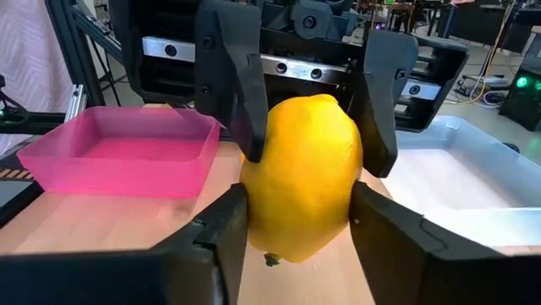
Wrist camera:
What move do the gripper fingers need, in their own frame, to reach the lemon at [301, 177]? The fingertips need to go 0.0 cm right, 1.5 cm up and 1.2 cm back.
